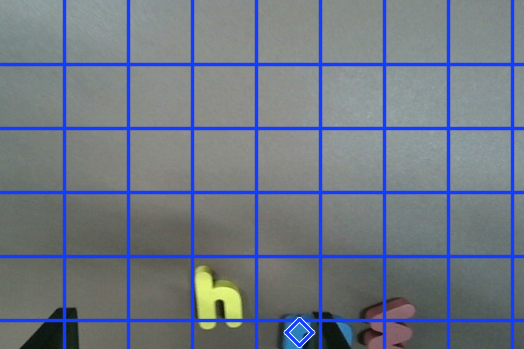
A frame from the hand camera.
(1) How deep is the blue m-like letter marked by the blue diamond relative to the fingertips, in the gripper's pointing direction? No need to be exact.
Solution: 0.05 metres.
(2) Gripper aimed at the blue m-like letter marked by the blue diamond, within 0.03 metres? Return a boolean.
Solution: False
